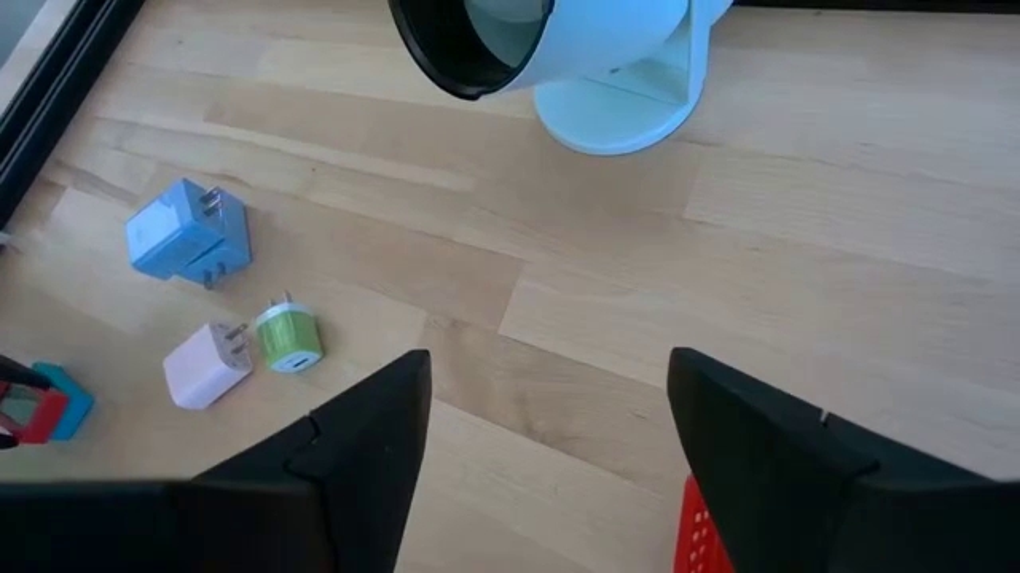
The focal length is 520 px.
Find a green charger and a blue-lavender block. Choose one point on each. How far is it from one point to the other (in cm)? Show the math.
Green charger: pixel (284, 325), depth ≈ 31.7 cm
Blue-lavender block: pixel (176, 229), depth ≈ 33.5 cm
Offset in the image plane ≈ 10.0 cm
Depth offset = 33.5 - 31.7 = 1.8 cm
Total distance = √(offset in the image plane² + depth offset²) = √(10.0² + 1.8²) = 10.2 cm
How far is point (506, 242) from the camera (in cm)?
31.8
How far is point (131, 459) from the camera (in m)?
0.357
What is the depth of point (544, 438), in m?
0.272
